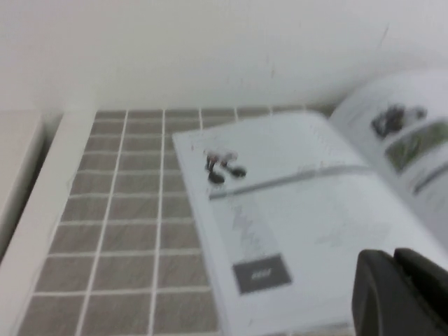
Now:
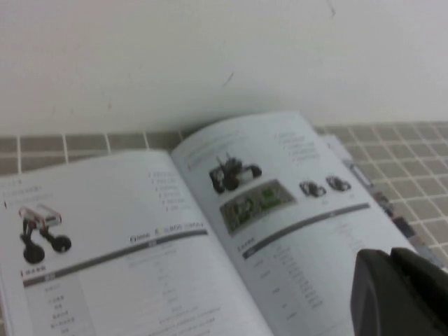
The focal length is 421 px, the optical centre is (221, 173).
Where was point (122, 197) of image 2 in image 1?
[287, 140]
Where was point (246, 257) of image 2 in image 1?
[418, 185]
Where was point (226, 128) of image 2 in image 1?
[385, 85]
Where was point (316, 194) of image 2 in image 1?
out of view
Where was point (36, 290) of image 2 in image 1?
[219, 201]
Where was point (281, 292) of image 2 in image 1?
out of view
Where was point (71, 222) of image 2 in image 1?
[245, 158]
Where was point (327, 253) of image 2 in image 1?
out of view
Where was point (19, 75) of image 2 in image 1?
[201, 48]
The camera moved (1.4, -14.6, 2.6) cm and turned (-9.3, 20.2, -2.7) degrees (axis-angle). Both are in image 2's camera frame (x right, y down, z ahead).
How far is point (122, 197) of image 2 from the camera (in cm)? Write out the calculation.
Match in image 1: (287, 140)
Lens distortion: small
Without the rotation = (287, 140) rotated by (9.3, -20.2, 2.7) degrees = (140, 68)
Shift in y = 68 − 197 = -129 px
Pixels from centre = 68 − 173 = -105 px
Depth = (focal length × move down − pixels from centre × move ahead) ÷ shift = (421 × (-14.6) − (-105) × 2.6) ÷ (-129) = (-6146.6 − (-273)) ÷ (-129) = -5873.6 ÷ (-129) = 45.5 cm
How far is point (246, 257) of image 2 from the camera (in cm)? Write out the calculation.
Match in image 1: (418, 185)
Lens distortion: small
Without the rotation = (418, 185) rotated by (9.3, -20.2, 2.7) degrees = (258, 123)
Shift in y = 123 − 257 = -134 px
Pixels from centre = 123 − 173 = -50 px
Depth = (focal length × move down − pixels from centre × move ahead) ÷ shift = (421 × (-14.6) − (-50) × 2.6) ÷ (-134) = (-6146.6 − (-130)) ÷ (-134) = -6016.6 ÷ (-134) = 44.9 cm
